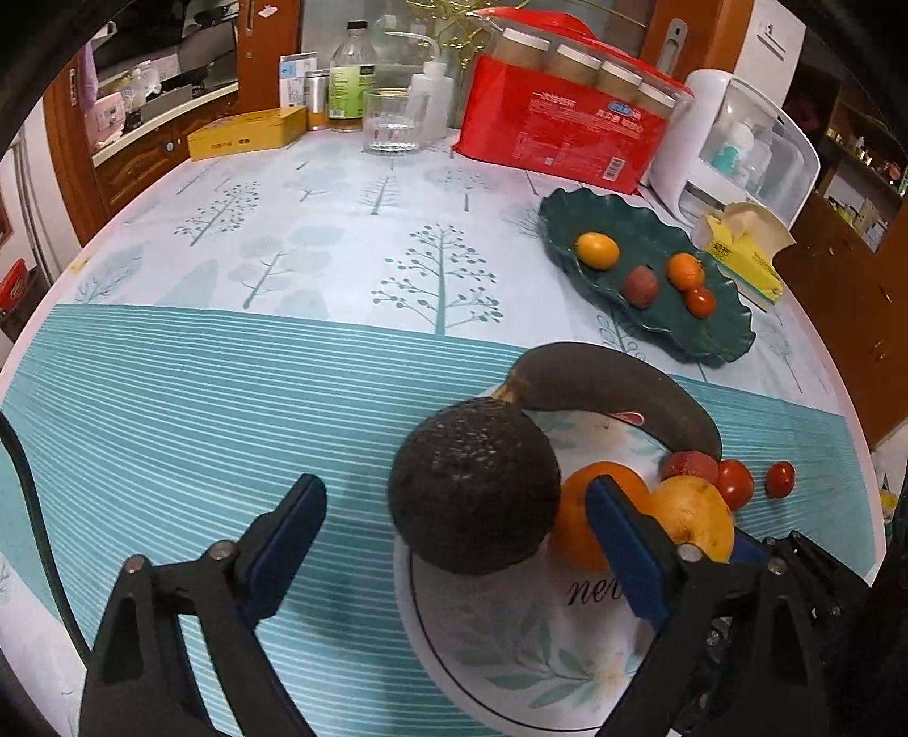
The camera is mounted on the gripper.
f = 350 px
Judged by actual dimensions rather than image size, the smaller of the small yellow fruit located at (597, 249) and the large dark brown fruit located at (474, 482) is the small yellow fruit.
The depth of the small yellow fruit located at (597, 249) relative to the white plate located at (537, 646), from the camera's perspective: farther.
The orange located at (685, 275), as compared with the white plate located at (537, 646), is found further to the right in the image.
Which way the small brown round fruit located at (641, 285) moves to reach the large dark brown fruit located at (474, 482), left or right in the image: left.
